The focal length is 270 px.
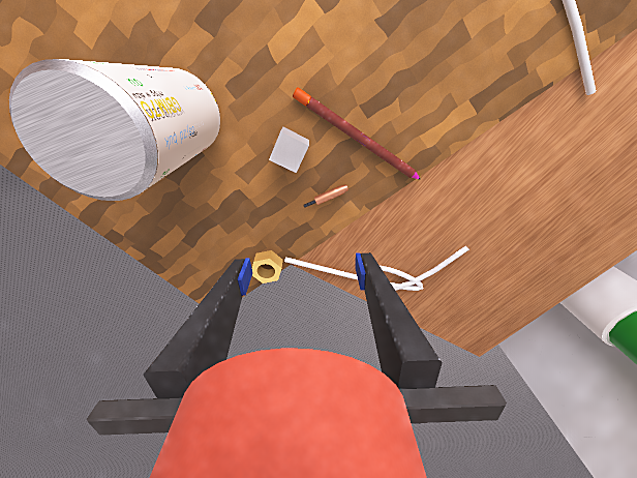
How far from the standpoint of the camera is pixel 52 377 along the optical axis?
172.0 cm

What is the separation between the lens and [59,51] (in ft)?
0.67

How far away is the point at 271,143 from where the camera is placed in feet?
0.81

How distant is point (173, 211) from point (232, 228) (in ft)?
0.20

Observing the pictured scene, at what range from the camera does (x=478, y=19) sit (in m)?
0.21

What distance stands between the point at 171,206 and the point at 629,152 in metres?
0.46

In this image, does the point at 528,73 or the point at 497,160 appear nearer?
the point at 528,73

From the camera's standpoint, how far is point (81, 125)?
0.405ft

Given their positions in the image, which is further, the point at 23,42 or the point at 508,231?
the point at 508,231

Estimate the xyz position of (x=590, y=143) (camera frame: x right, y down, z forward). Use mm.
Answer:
(262, -93, 262)

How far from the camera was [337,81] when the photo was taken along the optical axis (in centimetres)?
22.4

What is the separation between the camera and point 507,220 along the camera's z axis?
11.93 inches

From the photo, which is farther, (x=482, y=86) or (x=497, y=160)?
(x=497, y=160)

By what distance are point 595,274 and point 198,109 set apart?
0.49 m

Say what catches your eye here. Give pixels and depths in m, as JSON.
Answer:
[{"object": "plug", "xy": [328, 196], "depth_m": 0.267}, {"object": "can", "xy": [111, 123], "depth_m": 0.123}, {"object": "nut", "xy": [264, 272], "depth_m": 0.315}, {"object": "cube", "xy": [290, 149], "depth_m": 0.226}, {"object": "pen", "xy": [354, 132], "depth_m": 0.237}]

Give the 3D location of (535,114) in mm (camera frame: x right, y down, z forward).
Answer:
(196, -114, 246)

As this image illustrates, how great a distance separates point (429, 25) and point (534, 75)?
0.333 feet

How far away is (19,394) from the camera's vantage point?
1808 millimetres
